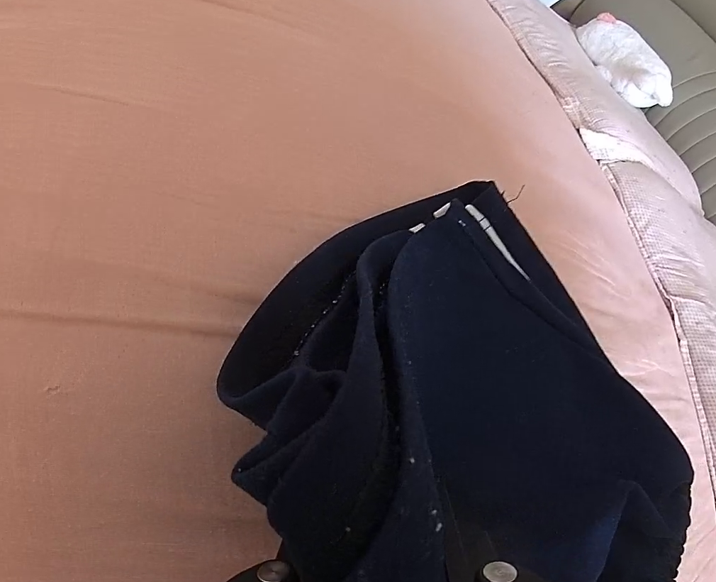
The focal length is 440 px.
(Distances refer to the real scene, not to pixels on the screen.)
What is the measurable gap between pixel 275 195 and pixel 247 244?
1.26 inches

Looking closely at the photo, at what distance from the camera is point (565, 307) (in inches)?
8.42

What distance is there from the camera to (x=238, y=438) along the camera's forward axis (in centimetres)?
13.1

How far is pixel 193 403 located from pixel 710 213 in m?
0.963

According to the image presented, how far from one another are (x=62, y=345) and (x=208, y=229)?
0.071m

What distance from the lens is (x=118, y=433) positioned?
113mm

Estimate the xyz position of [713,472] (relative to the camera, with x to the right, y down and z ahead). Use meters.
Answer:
(0.388, 0.177, 0.327)

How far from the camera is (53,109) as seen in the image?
15.0 centimetres

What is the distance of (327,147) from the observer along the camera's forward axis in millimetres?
224

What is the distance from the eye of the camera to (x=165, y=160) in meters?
0.168

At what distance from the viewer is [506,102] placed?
426mm

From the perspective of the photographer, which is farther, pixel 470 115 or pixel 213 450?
pixel 470 115

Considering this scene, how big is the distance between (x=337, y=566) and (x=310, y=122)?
0.711 ft

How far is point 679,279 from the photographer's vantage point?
45.1 cm

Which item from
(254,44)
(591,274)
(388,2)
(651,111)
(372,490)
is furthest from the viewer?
(651,111)

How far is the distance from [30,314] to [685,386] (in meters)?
0.547

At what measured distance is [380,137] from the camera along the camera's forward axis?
256 mm

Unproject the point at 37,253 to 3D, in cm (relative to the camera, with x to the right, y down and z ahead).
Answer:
(-11.1, -1.9, 12.3)

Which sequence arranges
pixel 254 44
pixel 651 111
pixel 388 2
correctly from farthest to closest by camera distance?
pixel 651 111 → pixel 388 2 → pixel 254 44

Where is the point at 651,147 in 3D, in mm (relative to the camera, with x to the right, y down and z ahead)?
(487, -271, 597)

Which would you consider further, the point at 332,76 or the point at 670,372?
the point at 670,372

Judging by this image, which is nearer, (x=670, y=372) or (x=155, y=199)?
(x=155, y=199)

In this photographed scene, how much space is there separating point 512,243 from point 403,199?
0.063 metres
